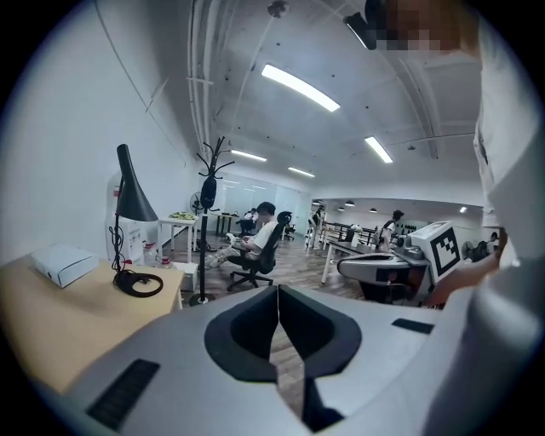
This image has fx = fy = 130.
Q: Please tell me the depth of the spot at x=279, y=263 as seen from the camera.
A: about 2.807 meters
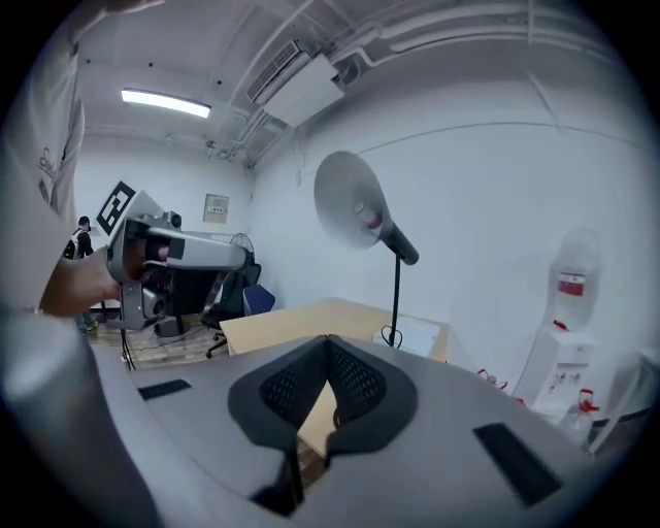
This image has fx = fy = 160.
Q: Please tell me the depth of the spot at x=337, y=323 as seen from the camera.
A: about 0.879 meters
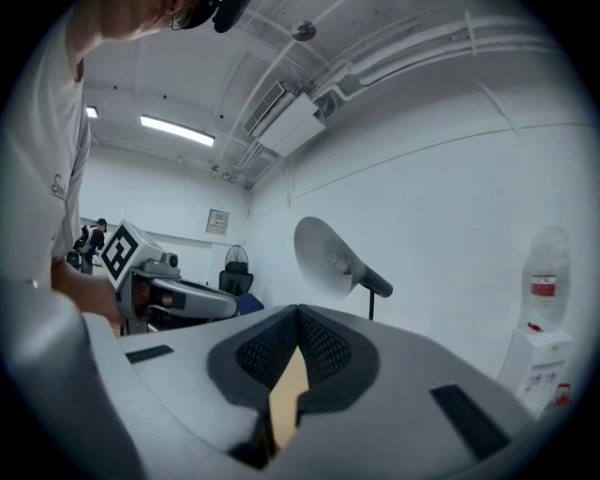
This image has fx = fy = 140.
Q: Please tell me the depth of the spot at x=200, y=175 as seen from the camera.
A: about 2.732 meters
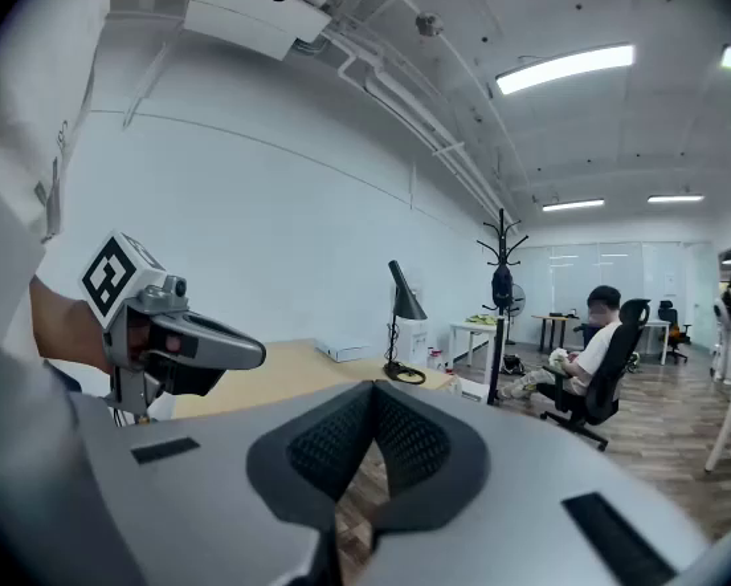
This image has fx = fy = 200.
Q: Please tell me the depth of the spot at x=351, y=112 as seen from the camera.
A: about 1.594 meters
